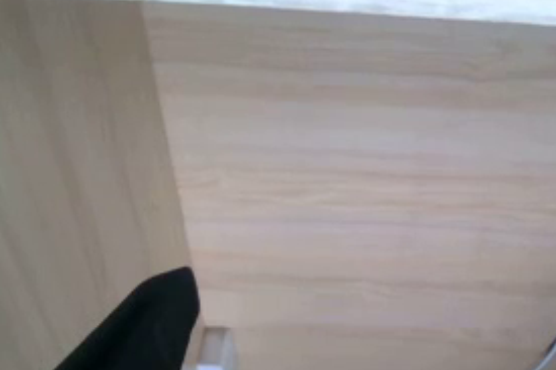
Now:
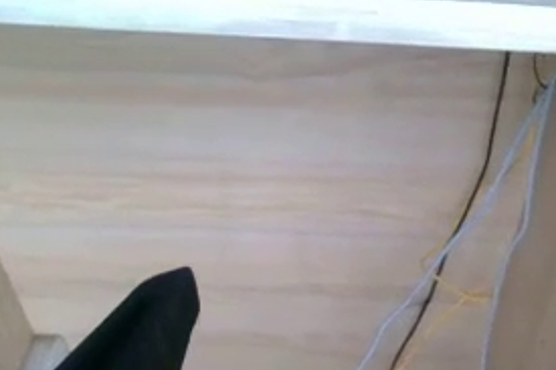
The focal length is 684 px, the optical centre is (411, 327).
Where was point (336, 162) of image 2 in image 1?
[536, 162]
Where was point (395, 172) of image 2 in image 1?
out of view
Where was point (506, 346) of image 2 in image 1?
out of view
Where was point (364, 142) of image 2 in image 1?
out of view
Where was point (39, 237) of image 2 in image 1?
[233, 233]
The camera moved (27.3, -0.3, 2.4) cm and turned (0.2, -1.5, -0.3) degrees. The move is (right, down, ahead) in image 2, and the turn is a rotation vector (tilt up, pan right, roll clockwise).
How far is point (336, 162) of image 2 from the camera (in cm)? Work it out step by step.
Match in image 1: (536, 162)
Lens distortion: small
Without the rotation = (536, 162) rotated by (-0.2, 1.5, 0.3) degrees = (555, 164)
Disparity in x = 555 − 336 = 219 px
Pixels from centre = 555 − 411 = 144 px
Depth = (focal length × move right − pixels from centre × move ahead) / disparity = (684 × 27.3 − 144 × 2.4) / 219 = (18673.2 − 345.6) / 219 = 18327.6 / 219 = 83.7 cm
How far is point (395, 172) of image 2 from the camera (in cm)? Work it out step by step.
Match in image 1: out of view, so can't triangulate
Depth by eye ≈ 84.9 cm
